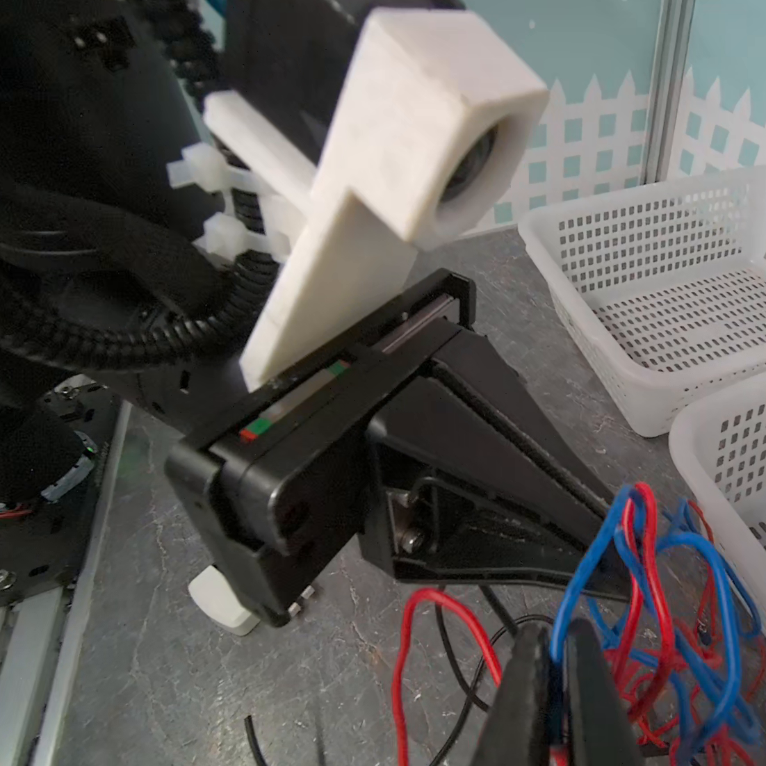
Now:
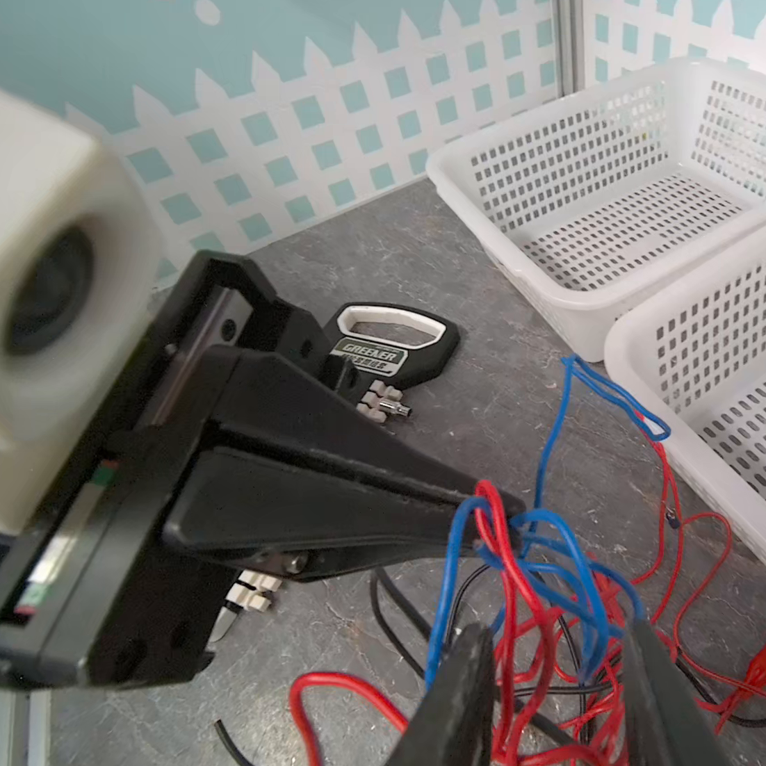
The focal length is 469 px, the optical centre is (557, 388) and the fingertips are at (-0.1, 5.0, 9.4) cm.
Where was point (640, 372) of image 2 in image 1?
[701, 460]
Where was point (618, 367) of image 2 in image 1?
[682, 451]
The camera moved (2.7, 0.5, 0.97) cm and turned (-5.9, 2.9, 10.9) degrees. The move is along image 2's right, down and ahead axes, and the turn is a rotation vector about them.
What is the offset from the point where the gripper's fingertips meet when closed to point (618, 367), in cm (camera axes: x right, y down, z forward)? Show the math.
Match in image 1: (682, 451)
Lens distortion: small
Without the rotation = (682, 451) rotated by (5.9, -2.9, -10.9) degrees = (661, 380)
Shift in x = 661 - 618 = 43 px
Pixels from centre = 661 - 557 = 104 px
Depth = (focal length * move right - pixels from centre * move ahead) / shift = (469 * 2.7 - 104 * 0.97) / 43 = (1266.3 - 100.88) / 43 = 1165.42 / 43 = 27.1 cm
Right of the camera = (x - centre x) * depth / focal length = (618 - 557) * 27.1 / 469 = 3.5 cm
Down from the camera = (y - centre y) * depth / focal length = (367 - 388) * 27.1 / 469 = -1.2 cm
From the fingertips = (right, down, depth) - fingertips = (3.5, -1.2, 27.1) - (-0.1, 5.0, 9.4) = (3.6, -6.2, 17.7) cm
Between the fingers? no
